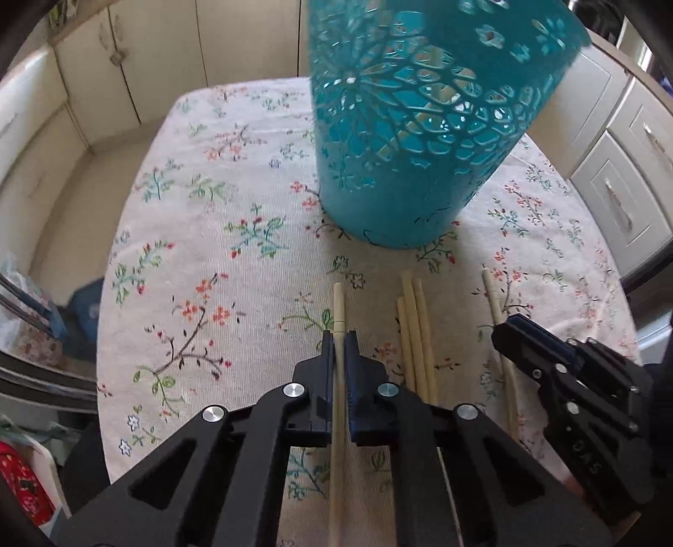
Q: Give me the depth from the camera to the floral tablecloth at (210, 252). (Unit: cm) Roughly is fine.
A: around 14 centimeters
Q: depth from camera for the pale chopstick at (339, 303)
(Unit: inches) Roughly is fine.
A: around 5 inches
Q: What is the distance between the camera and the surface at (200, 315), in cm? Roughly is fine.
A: around 13 centimeters
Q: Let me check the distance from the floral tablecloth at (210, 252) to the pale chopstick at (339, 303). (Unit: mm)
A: around 83 millimeters
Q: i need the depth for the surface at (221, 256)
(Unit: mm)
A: around 145 millimeters
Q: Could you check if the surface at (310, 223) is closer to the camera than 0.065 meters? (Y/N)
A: N
